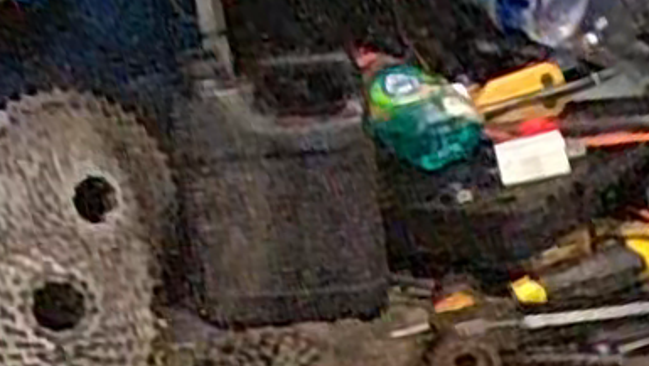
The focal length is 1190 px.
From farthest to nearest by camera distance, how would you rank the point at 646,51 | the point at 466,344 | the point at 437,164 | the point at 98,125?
the point at 646,51 > the point at 437,164 > the point at 98,125 > the point at 466,344

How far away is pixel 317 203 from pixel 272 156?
0.05 m

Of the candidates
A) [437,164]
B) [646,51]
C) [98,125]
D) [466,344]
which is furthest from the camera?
[646,51]

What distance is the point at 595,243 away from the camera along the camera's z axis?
2.817ft

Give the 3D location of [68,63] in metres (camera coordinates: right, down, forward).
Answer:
(-0.173, -0.081, 0.806)

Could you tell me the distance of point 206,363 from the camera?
746mm

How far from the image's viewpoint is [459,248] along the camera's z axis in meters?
0.86

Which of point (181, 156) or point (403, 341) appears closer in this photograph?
point (403, 341)

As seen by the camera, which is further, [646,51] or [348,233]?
[646,51]

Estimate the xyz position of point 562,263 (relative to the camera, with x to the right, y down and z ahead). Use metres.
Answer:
(0.165, 0.056, 0.822)

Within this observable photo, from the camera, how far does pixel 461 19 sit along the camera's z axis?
1.14m

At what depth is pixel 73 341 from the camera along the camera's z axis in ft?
2.36

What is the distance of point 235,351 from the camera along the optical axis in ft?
2.48

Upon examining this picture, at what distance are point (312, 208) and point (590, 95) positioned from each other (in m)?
0.34

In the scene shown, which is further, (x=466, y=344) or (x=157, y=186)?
(x=157, y=186)

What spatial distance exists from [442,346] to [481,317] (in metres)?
0.03

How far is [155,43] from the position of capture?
2.662ft

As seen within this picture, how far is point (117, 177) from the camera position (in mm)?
810

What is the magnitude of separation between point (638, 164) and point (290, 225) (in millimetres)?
270

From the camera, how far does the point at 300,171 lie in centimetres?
80.0

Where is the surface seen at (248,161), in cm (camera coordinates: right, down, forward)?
(-5.0, -1.4, 79.1)

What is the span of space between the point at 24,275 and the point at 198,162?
0.491 ft

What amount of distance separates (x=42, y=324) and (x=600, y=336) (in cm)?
34.2
